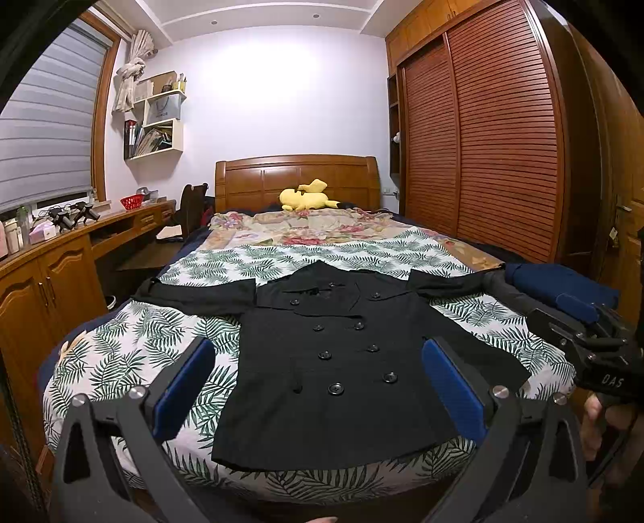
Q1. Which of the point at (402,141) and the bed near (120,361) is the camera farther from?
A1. It would be the point at (402,141).

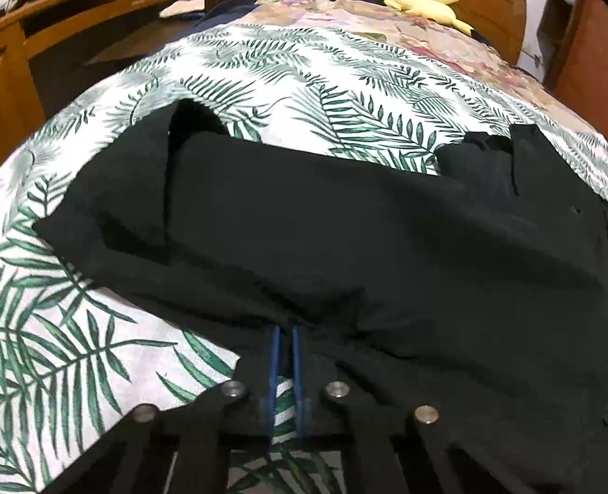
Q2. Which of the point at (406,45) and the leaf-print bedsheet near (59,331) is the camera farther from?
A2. It would be the point at (406,45).

